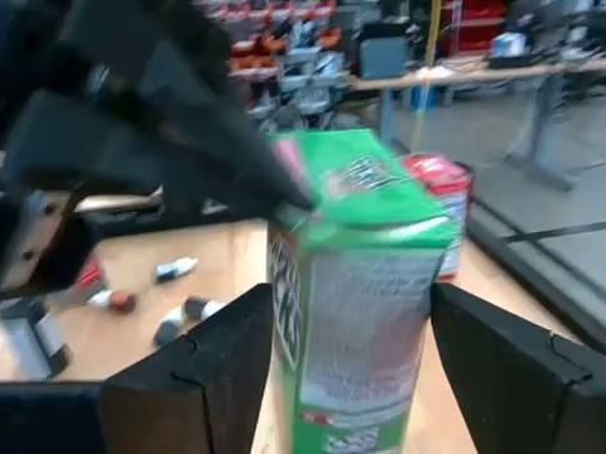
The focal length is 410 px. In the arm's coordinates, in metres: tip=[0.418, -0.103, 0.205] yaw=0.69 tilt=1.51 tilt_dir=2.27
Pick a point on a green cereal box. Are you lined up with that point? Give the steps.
Green cereal box: at (355, 254)
Going straight down, the gripper lands at: (350, 299)
Error right in the image: about 0.000 m
Error up in the image: about -0.008 m (measured parallel to the ground, though from here the point appears above the landing spot)
Image right, in the arm's axes = (cos(yaw), sin(yaw)) = (cos(0.69), sin(0.69)) = (0.771, 0.637)
Image up, in the arm's axes = (-sin(yaw), cos(yaw)) = (-0.637, 0.771)
Move = error right * image right + error up * image up = 0.000 * (0.771, 0.637) + (-0.008) * (-0.637, 0.771) = (0.005, -0.006) m
Target = tip + move = (0.418, -0.103) + (0.005, -0.006) = (0.423, -0.109) m
Distance to move = sqrt(0.005^2 + (-0.006)^2) = 0.008 m
Lined up (within 0.02 m)? 0.008 < 0.02, so yes
